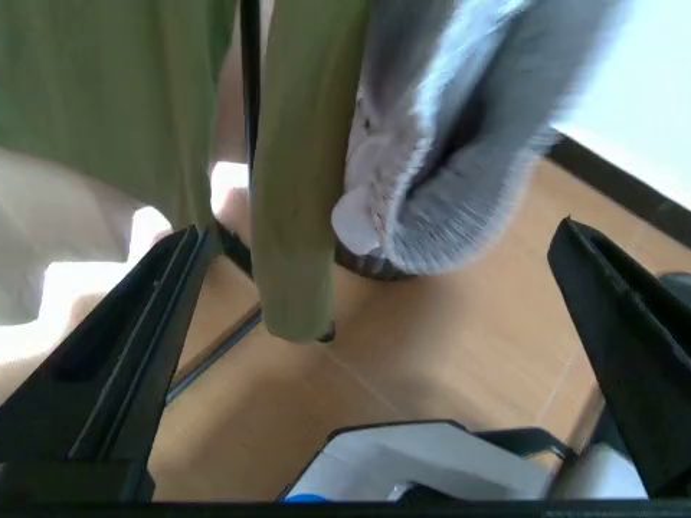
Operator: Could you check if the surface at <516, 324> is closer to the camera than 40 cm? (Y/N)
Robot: N.
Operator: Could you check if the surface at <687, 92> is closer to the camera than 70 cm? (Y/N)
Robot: N.
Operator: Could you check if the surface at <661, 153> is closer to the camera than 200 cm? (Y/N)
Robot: Y.
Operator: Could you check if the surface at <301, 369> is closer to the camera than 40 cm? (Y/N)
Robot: N.
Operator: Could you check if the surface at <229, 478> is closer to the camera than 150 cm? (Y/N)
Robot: Y.
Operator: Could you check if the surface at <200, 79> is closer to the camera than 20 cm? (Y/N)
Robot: N.
